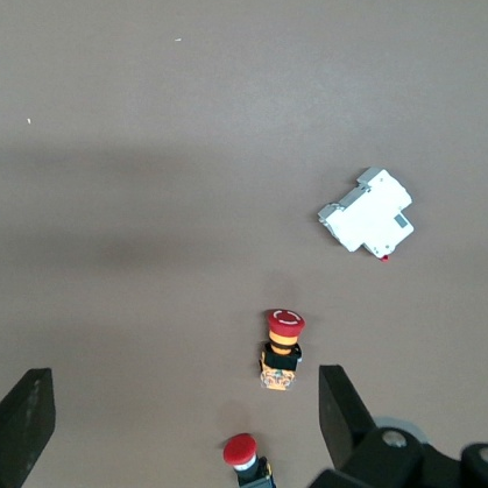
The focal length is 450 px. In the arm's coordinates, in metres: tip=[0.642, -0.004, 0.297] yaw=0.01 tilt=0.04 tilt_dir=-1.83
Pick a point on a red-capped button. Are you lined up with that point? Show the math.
Red-capped button: at (240, 450)
Spot straight below the gripper: (205, 222)
Error right in the image ≈ 0.035 m
Error up in the image ≈ -0.246 m
Image right, in the arm's axes = (cos(yaw), sin(yaw)) = (cos(0.01), sin(0.01)) = (1.000, 0.010)
Image up, in the arm's axes = (-sin(yaw), cos(yaw)) = (-0.010, 1.000)
Move = error right × image right + error up × image up = 0.035 × (1.000, 0.010) + (-0.246) × (-0.010, 1.000) = (0.037, -0.246) m
Goal = tip + move = (0.642, -0.004) + (0.037, -0.246) = (0.679, -0.250) m
Length of the move = √(0.037² + (-0.246)²) = 0.249 m
Lined up (within 0.02 m)? 0.249 ≥ 0.02, so no
